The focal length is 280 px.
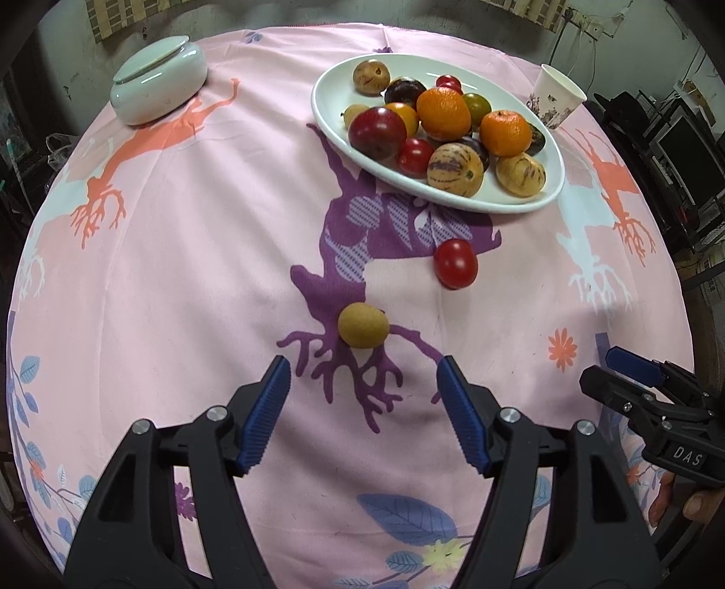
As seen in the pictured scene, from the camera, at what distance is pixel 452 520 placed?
0.413 feet

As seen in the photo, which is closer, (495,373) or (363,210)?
(495,373)

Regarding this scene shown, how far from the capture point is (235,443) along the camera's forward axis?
0.216 feet

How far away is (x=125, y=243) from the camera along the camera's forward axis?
0.166 meters

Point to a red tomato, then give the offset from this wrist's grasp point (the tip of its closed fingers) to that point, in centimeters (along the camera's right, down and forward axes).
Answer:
[454, 265], offset (5.7, -4.9, 3.4)

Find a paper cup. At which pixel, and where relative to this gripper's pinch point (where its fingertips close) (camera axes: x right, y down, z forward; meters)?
[553, 98], offset (0.236, -0.269, 0.089)

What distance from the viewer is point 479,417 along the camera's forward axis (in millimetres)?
76

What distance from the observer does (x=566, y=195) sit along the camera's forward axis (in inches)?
9.10

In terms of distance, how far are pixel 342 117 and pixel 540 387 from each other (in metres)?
0.281

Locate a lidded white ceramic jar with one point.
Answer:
[156,85]

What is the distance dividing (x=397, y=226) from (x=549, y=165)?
0.624 feet

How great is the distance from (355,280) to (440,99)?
15.2 cm

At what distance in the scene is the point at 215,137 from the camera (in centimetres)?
21.0

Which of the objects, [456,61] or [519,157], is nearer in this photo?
[519,157]

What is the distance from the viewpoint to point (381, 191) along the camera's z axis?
0.666 feet

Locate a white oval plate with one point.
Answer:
[517,205]

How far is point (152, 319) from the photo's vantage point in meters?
0.151

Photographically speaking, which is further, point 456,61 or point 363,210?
point 456,61

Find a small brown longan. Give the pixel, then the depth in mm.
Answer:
[362,325], 149 mm

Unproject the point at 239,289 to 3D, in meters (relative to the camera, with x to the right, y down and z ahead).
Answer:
(-0.079, 0.001, 0.167)

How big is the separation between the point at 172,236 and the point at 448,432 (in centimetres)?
23.7

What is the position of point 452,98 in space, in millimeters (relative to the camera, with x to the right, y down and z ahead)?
(69, -146, 169)
